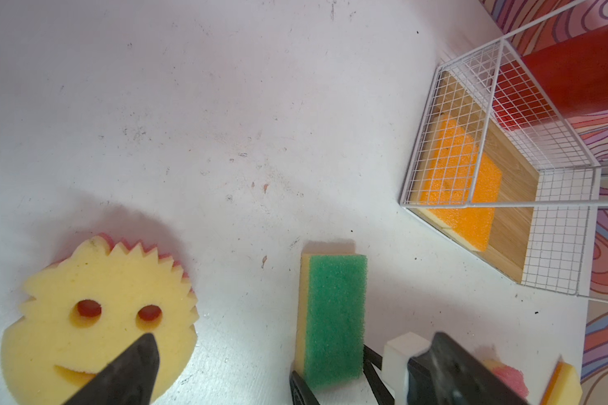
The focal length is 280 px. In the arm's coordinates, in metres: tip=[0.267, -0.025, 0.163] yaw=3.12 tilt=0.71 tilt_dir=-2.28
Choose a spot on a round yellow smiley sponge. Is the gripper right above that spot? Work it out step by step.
Round yellow smiley sponge: pixel (64, 341)
Where the gripper would land: (200, 270)
Gap right in the image ≈ -0.082 m
Gap up in the image ≈ -0.023 m
Image right, in the arm's axes = (cos(yaw), sin(yaw)) = (cos(3.12), sin(3.12)) = (-1.000, 0.022)
Image up, in the arm's axes = (-sin(yaw), cos(yaw)) = (-0.022, -1.000)
Move = gap right × image right + gap up × image up = -0.082 × (-1.000, 0.022) + (-0.023) × (-0.022, -1.000) = (0.083, 0.021) m
New position = tip + move = (0.267, -0.025) + (0.083, 0.021) = (0.350, -0.004) m
Distance to move = √(0.083² + 0.021²) = 0.086 m
Lined up (within 0.02 m)? 0.086 ≥ 0.02, so no
